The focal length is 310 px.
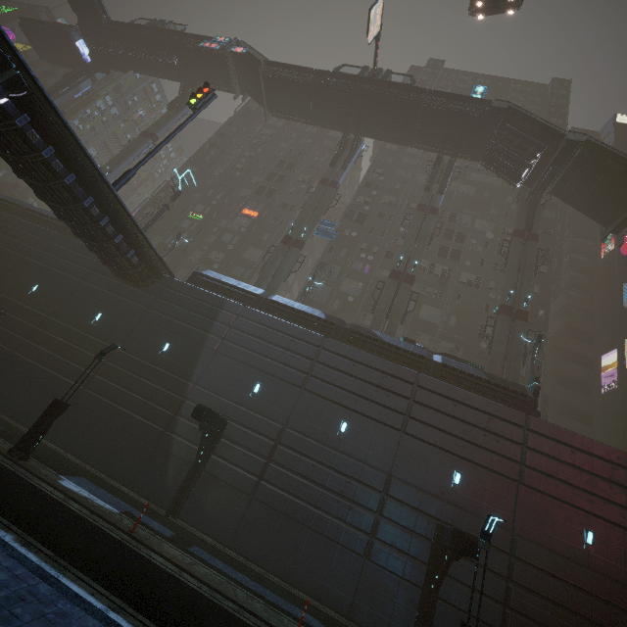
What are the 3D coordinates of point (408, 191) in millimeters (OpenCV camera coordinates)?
(12854, -16584, 42625)

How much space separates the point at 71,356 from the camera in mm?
19781

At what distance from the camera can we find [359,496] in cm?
1554

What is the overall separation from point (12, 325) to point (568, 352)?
48.9m

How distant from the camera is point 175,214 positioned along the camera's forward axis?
138ft

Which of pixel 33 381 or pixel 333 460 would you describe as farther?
pixel 33 381

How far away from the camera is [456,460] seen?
16.4m

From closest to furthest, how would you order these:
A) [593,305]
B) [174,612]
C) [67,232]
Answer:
[174,612]
[67,232]
[593,305]

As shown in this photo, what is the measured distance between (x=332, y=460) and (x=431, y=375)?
25.4 ft

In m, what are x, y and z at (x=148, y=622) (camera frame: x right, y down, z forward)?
(-3.73, 6.98, 7.08)

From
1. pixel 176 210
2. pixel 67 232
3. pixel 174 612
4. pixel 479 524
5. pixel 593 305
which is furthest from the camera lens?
pixel 176 210

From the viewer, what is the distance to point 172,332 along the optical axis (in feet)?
67.2

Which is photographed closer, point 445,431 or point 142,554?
point 142,554

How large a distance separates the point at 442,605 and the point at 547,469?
8173 millimetres

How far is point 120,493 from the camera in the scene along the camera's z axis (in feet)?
48.6

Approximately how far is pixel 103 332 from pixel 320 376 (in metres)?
14.7

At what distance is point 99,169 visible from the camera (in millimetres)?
15219

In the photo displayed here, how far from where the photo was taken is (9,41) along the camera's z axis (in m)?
10.9

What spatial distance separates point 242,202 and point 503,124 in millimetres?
30679

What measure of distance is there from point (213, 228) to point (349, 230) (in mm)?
17491

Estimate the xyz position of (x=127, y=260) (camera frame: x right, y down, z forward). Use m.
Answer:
(-11.72, -3.37, 19.80)

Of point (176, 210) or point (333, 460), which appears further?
point (176, 210)

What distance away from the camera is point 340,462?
53.5ft
